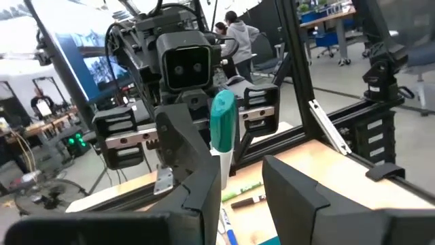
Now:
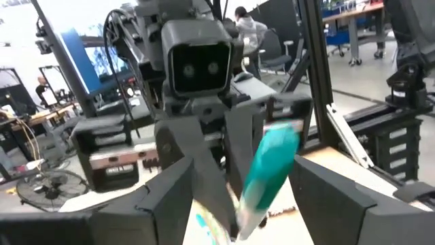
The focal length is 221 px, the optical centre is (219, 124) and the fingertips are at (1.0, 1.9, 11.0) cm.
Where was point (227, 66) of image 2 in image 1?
[208, 65]
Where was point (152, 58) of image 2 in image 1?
[151, 64]
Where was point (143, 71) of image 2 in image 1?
[143, 75]
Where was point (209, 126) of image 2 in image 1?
[197, 114]
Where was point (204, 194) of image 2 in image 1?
[197, 166]
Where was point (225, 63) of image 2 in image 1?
[207, 63]
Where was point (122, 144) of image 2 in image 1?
[130, 130]
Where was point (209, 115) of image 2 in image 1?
[196, 103]
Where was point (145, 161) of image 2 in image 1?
[148, 143]
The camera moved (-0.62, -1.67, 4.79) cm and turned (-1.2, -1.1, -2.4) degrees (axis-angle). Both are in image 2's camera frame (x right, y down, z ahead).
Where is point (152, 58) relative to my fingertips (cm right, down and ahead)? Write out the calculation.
In image 1: (151, 64)
Lens distortion: small
With the camera's turn undone = (151, 64) rotated by (1.2, 1.1, 2.4) degrees = (158, 57)
Disparity in x = 158 - 152 = 6 px, too small to triangulate
Depth ~ 21.1 cm
Right of the camera = (x - centre x) * depth / focal length = (152 - 219) * 21.1 / 221 = -6.4 cm
Down from the camera = (y - centre y) * depth / focal length = (58 - 124) * 21.1 / 221 = -6.3 cm
Offset = (right, down, depth) - fingertips = (-6.4, -6.3, 21.1) - (1.0, 1.9, 11.0) = (-7.4, -8.2, 10.1) cm
If I closed now, would that point be between the fingertips? no
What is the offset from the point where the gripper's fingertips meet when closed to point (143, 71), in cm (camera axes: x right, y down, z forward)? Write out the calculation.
In image 1: (143, 75)
Lens distortion: small
With the camera's turn undone = (143, 75) rotated by (1.2, 1.1, 2.4) degrees = (150, 67)
Disparity in x = 150 - 143 = 7 px, too small to triangulate
Depth ~ 25.3 cm
Right of the camera = (x - centre x) * depth / focal length = (143 - 219) * 25.3 / 221 = -8.7 cm
Down from the camera = (y - centre y) * depth / focal length = (71 - 124) * 25.3 / 221 = -6.1 cm
Offset = (right, down, depth) - fingertips = (-8.7, -6.1, 25.3) - (1.0, 1.9, 11.0) = (-9.7, -8.0, 14.3) cm
If I closed now, would that point be between the fingertips? no
